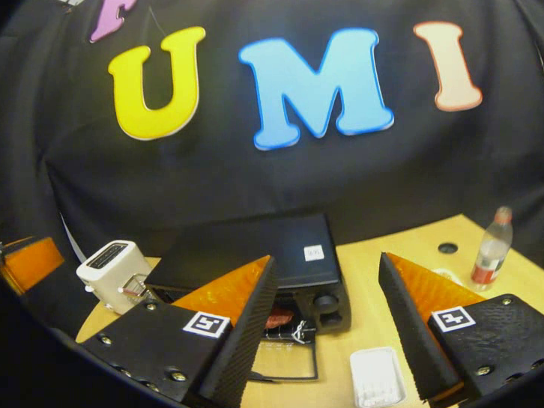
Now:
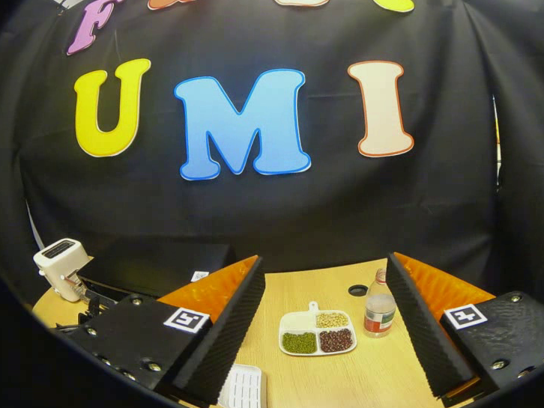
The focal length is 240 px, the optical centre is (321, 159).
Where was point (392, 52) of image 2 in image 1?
[447, 15]
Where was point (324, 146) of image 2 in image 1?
[402, 102]
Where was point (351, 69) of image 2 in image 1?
[417, 29]
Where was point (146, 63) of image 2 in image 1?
[199, 31]
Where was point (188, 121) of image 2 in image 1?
[259, 85]
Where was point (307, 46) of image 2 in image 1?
[370, 8]
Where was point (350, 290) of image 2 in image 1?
[440, 249]
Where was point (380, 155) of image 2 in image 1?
[455, 108]
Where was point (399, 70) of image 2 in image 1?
[459, 31]
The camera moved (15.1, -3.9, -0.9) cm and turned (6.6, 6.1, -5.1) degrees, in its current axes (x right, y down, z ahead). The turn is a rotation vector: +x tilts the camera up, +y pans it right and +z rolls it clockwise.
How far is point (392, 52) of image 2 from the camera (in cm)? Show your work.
Match in image 1: (447, 15)
Lens distortion: too large to triangulate
Depth: about 61.7 cm
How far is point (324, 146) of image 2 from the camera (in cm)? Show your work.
Match in image 1: (402, 102)
Lens distortion: too large to triangulate
Depth: about 60.0 cm
